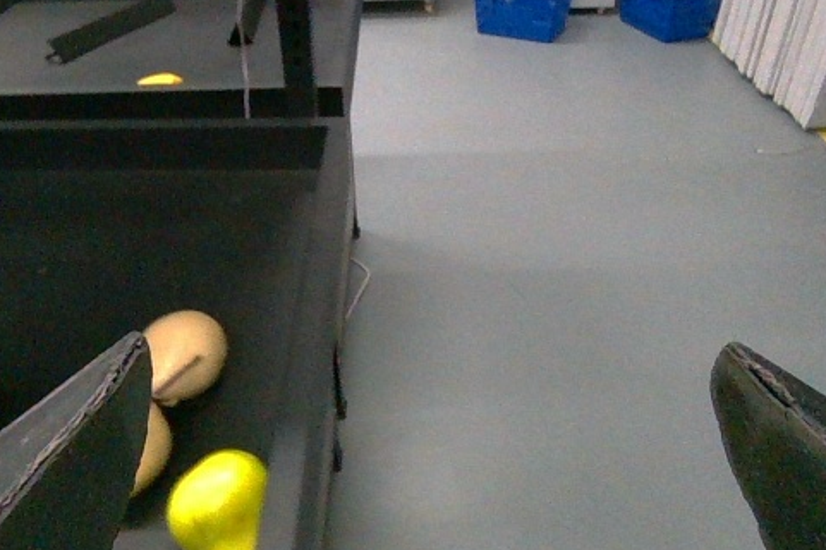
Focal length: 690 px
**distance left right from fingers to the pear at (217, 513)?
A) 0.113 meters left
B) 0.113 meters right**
A

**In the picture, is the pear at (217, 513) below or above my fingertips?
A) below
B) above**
A

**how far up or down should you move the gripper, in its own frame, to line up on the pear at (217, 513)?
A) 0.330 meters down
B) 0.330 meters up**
A

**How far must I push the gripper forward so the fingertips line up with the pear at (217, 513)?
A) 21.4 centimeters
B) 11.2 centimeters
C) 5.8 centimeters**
A

